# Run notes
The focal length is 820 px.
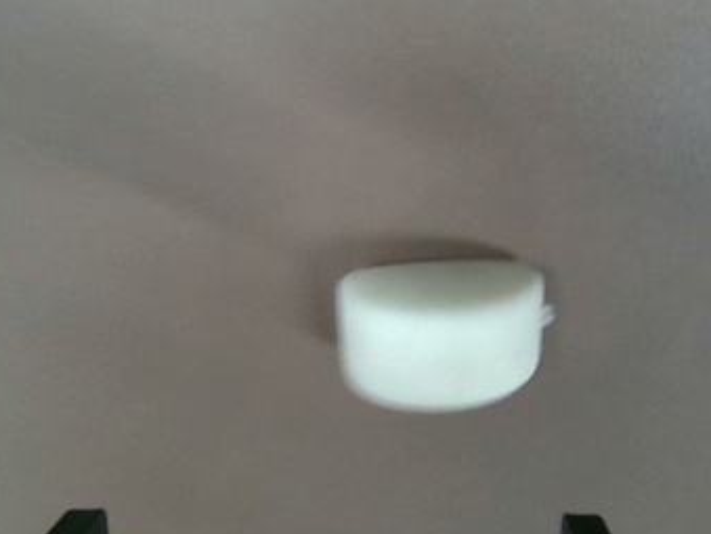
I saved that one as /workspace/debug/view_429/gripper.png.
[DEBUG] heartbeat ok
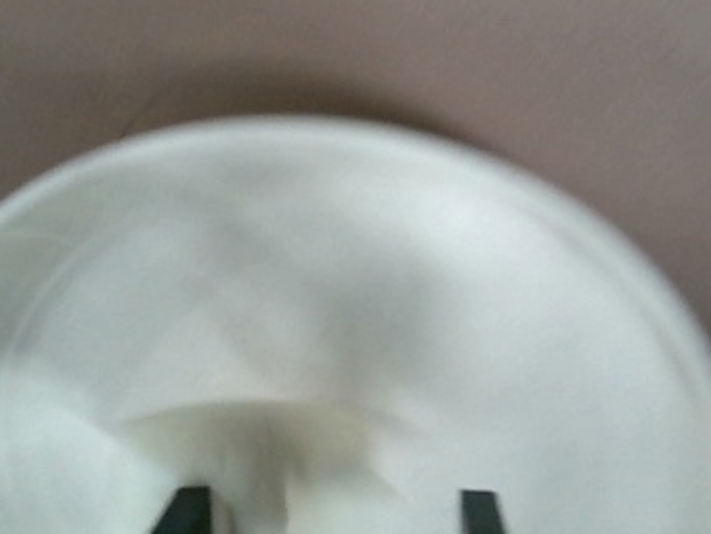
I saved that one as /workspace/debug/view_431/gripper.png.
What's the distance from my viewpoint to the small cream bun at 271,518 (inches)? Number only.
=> 7.3
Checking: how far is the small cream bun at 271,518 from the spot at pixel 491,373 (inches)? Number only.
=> 2.4
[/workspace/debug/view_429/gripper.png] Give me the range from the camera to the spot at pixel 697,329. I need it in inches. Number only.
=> 10.6
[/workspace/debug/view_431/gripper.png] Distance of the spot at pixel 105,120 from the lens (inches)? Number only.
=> 7.0
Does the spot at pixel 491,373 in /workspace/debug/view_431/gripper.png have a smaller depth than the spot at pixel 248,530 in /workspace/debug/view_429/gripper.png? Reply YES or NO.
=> YES
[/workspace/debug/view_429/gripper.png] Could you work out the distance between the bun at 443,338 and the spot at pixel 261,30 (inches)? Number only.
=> 4.1
